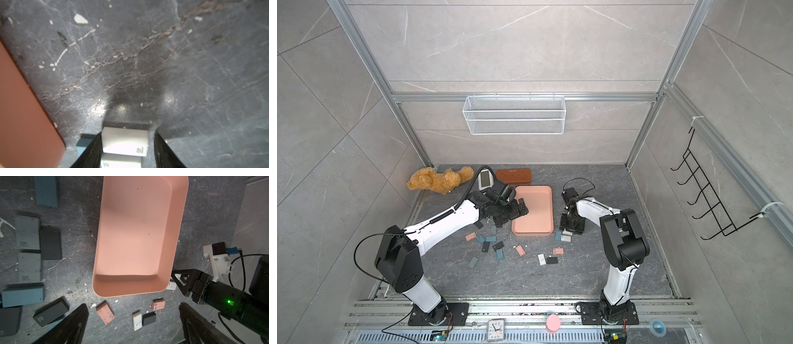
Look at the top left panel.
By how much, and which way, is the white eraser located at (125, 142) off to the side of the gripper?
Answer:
0.5 centimetres left
